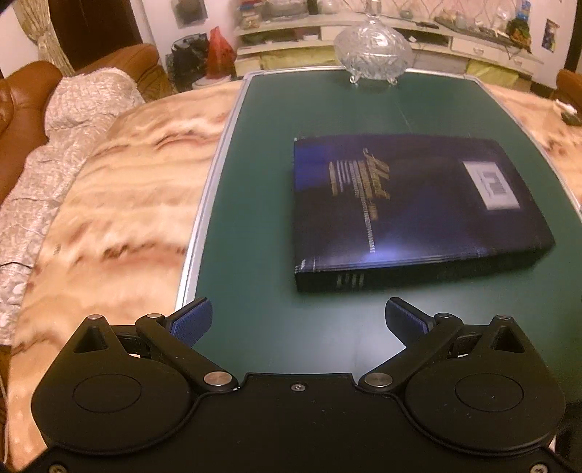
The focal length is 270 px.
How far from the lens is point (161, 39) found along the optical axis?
1493mm

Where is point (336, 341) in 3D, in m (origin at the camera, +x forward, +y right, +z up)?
(0.217, 0.033, -0.091)

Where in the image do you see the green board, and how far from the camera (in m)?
(255, 218), 0.300 m

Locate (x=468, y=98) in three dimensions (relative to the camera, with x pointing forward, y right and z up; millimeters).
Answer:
(441, 362, 289)

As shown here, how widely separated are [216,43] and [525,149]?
187.9 cm

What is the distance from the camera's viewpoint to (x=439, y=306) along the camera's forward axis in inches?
8.79

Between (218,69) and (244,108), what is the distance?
4.807 feet

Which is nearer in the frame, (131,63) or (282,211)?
(282,211)

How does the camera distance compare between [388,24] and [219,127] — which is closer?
[219,127]

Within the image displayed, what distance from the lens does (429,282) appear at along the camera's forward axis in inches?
9.11

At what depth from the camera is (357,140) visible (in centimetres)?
28.6

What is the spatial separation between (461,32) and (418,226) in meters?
2.030

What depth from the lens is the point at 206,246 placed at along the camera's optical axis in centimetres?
28.3

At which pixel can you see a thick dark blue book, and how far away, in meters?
(411,207), 0.228 meters

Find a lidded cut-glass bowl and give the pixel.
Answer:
[373,55]

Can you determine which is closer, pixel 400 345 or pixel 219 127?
pixel 400 345

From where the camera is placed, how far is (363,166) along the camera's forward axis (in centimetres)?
26.1

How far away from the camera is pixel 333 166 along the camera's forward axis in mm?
264

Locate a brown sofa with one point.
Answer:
(26, 109)

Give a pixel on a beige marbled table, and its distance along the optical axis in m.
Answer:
(120, 204), 0.361 m

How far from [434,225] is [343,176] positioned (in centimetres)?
9.7

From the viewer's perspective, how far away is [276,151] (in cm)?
36.5
